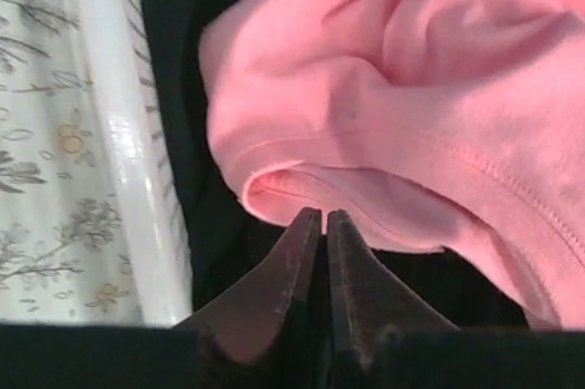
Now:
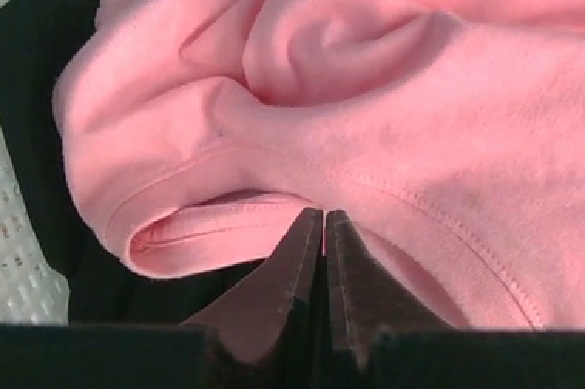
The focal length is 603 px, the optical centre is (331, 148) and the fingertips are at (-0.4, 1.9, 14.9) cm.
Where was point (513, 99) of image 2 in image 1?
out of view
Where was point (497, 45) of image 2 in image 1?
out of view
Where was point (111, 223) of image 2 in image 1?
[236, 164]
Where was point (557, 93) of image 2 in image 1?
out of view
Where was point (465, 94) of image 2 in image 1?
[578, 86]
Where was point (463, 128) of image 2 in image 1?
[570, 118]
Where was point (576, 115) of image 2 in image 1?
out of view
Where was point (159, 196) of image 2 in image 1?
[282, 149]
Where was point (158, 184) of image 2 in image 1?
[283, 137]
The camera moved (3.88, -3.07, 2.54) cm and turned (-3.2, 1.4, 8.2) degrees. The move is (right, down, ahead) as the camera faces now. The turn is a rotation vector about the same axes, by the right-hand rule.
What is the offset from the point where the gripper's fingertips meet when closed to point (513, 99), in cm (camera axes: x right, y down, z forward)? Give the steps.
In image 1: out of view, so can't triangulate
Depth ≈ 17.0 cm
Right of the camera = (x - centre x) × depth / focal length = (513 - 331) × 17.0 / 603 = 5.1 cm
Down from the camera = (y - centre y) × depth / focal length = (99 - 148) × 17.0 / 603 = -1.4 cm
From the fingertips = (right, down, depth) - fingertips = (5.1, -1.4, 17.0) - (-0.4, 1.9, 14.9) = (5.5, -3.3, 2.1) cm
If I closed now, would that point be between the fingertips? no
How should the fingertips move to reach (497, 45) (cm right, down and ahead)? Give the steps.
In image 1: out of view, so can't triangulate
Depth ≈ 16.7 cm
Right of the camera = (x - centre x) × depth / focal length = (497 - 331) × 16.7 / 603 = 4.6 cm
Down from the camera = (y - centre y) × depth / focal length = (45 - 148) × 16.7 / 603 = -2.9 cm
From the fingertips = (right, down, depth) - fingertips = (4.6, -2.9, 16.7) - (-0.4, 1.9, 14.9) = (5.0, -4.8, 1.8) cm
If I closed now, would that point be between the fingertips? no
